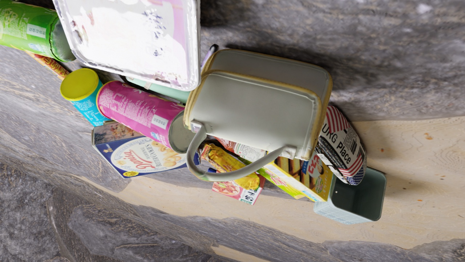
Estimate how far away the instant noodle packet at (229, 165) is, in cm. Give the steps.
Endpoints: (203, 147), (259, 186)
True size ≈ 14.3 cm
Size in pixels = √((259 − 203)² + (186 − 147)²) = 68 px
Focal length ≈ 330 px
Distance from the camera = focal length × true size ÷ size in pixels = 330 × 14.3 ÷ 68 = 69.4 cm
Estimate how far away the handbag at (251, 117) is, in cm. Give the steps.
Endpoints: (183, 113), (326, 113)
True size ≈ 16.9 cm
Size in pixels = 326 − 183 = 143 px
Distance from the camera = focal length × true size ÷ size in pixels = 330 × 16.9 ÷ 143 = 39.0 cm
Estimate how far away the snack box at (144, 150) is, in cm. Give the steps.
Endpoints: (93, 128), (179, 168)
True size ≈ 19.5 cm
Size in pixels = √((179 − 93)² + (168 − 128)²) = 95 px
Distance from the camera = focal length × true size ÷ size in pixels = 330 × 19.5 ÷ 95 = 67.7 cm
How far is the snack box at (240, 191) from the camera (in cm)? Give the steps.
Endpoints: (213, 182), (257, 198)
True size ≈ 11.3 cm
Size in pixels = √((257 − 213)² + (198 − 182)²) = 47 px
Distance from the camera = focal length × true size ÷ size in pixels = 330 × 11.3 ÷ 47 = 79.3 cm
